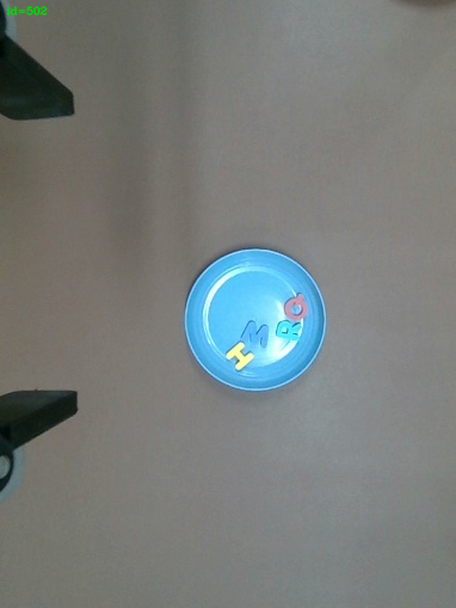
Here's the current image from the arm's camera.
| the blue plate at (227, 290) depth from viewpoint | 66 centimeters |
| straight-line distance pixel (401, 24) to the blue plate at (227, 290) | 46 centimeters |
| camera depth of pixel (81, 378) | 69 centimeters |
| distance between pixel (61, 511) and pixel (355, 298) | 53 centimeters |
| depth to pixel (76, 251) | 69 centimeters |
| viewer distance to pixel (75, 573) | 70 centimeters |
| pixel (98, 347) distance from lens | 69 centimeters |
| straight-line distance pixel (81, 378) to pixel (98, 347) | 5 centimeters |
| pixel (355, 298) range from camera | 66 centimeters |
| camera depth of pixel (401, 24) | 65 centimeters |
